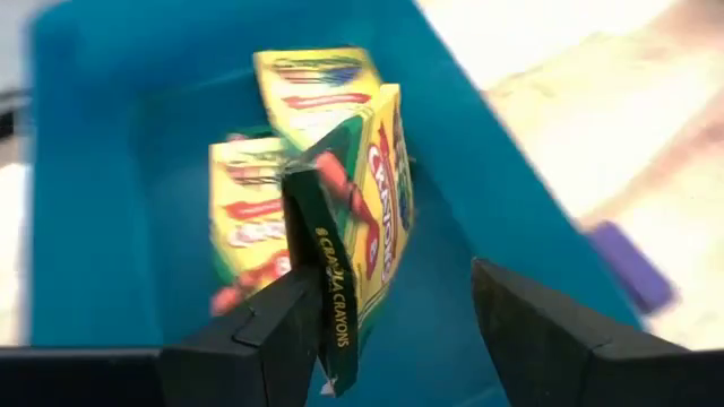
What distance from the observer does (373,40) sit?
23.8 centimetres

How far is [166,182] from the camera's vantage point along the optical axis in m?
0.211

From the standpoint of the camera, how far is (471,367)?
17.1cm

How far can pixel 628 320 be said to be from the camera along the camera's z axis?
121mm

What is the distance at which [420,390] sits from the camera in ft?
0.545

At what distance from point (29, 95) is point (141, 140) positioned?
66 mm

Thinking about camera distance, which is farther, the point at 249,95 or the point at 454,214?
the point at 249,95

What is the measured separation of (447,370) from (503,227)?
0.072 meters

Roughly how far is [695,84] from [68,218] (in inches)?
14.90

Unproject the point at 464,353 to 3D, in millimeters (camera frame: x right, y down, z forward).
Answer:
(47, 70, 174)

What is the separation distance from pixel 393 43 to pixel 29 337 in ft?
0.692

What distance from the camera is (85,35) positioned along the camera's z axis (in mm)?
193

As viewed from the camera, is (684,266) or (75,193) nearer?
(75,193)

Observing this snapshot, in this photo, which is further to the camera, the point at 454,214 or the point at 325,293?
the point at 454,214

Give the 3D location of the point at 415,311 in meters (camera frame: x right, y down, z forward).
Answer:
(0.025, 0.052, 0.182)

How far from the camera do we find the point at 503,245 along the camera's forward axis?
17.4 centimetres

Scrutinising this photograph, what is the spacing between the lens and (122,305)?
16.1cm
